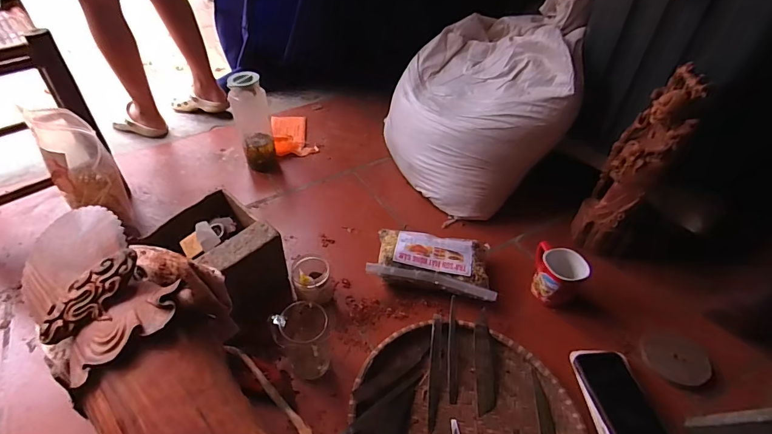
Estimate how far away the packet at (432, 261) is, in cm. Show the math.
Opposite edges: (366, 265), (497, 294)
True span: about 26.8 cm
Apparent span = sqrt((497 - 366)^2 + (294 - 265)^2) = 134 px
Focal length: about 400 px
Depth = focal length * true span / apparent span = 400 * 26.8 / 134 = 80.0 cm
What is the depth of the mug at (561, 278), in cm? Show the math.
Opposite edges: (546, 242), (546, 305)
True span: about 11.9 cm
Apparent span = 305 - 242 = 63 px
Depth = focal length * true span / apparent span = 400 * 11.9 / 63 = 75.6 cm
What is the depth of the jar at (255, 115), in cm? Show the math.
Opposite edges: (240, 71), (265, 172)
True span: about 26.7 cm
Apparent span = sqrt((265 - 240)^2 + (172 - 71)^2) = 104 px
Depth = focal length * true span / apparent span = 400 * 26.7 / 104 = 102.7 cm
